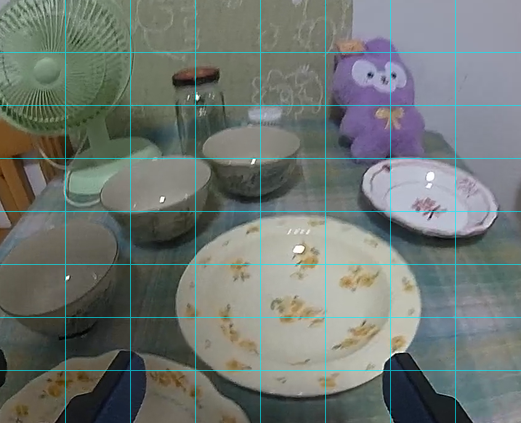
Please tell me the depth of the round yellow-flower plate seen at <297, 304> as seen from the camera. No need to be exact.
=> 13 inches
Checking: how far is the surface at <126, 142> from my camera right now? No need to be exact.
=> 25 inches
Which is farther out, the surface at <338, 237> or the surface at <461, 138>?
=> the surface at <461, 138>
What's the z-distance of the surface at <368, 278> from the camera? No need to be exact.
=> 13 inches
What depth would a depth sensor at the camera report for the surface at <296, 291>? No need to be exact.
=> 13 inches
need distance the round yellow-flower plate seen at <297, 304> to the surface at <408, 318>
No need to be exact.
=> 4 inches
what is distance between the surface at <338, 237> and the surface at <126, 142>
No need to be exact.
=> 17 inches
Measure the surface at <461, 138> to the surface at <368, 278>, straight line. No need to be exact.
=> 20 inches
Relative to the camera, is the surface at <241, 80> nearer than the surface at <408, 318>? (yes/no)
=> no
